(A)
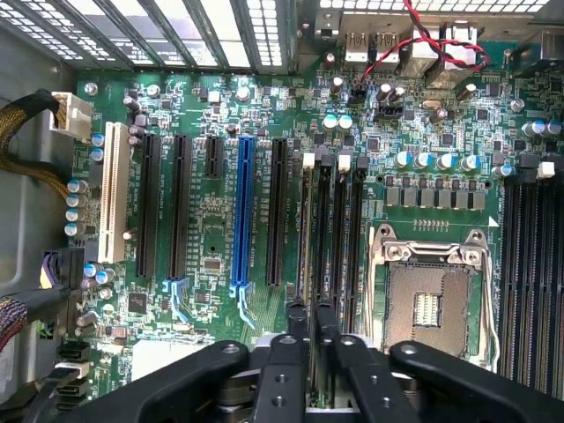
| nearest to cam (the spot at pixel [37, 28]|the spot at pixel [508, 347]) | The spot at pixel [37, 28]. |
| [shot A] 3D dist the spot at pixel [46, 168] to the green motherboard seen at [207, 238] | 0.103 m. |
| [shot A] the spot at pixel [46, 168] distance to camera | 0.205 m. |
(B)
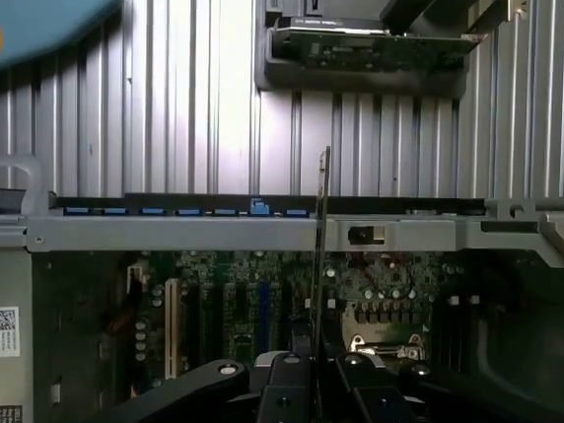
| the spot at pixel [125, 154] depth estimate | 0.354 m. |
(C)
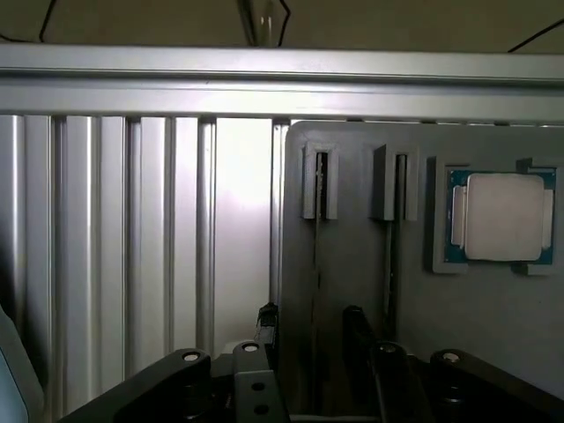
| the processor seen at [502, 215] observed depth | 0.164 m. |
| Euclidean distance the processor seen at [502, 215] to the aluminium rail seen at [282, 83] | 0.128 m. |
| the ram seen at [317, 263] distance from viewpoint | 0.176 m. |
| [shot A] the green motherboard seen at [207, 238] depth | 0.220 m. |
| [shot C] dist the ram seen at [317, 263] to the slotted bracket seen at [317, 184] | 0.044 m. |
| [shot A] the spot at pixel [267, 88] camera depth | 0.218 m. |
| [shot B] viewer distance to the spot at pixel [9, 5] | 0.313 m. |
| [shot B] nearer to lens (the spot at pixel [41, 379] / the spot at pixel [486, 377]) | The spot at pixel [41, 379]. |
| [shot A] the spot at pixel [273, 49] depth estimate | 0.186 m. |
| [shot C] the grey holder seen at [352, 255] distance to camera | 0.178 m. |
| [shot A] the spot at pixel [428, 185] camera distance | 0.213 m. |
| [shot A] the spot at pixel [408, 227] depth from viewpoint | 0.213 m. |
